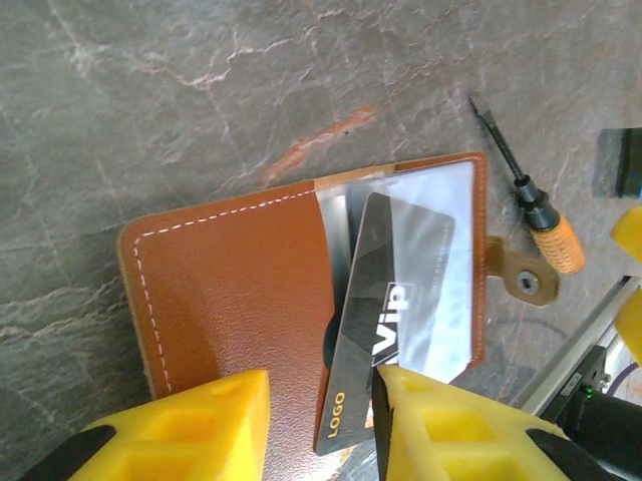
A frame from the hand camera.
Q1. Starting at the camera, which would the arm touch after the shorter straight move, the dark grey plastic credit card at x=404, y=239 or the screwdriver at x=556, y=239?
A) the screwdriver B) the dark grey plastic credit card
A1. B

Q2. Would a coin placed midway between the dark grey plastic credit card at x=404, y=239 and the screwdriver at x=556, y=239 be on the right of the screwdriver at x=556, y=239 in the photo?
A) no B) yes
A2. A

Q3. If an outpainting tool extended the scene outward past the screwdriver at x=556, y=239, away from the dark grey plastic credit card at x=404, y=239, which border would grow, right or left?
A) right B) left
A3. A

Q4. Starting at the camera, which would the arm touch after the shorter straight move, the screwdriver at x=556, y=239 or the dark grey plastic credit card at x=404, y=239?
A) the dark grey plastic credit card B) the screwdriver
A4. A

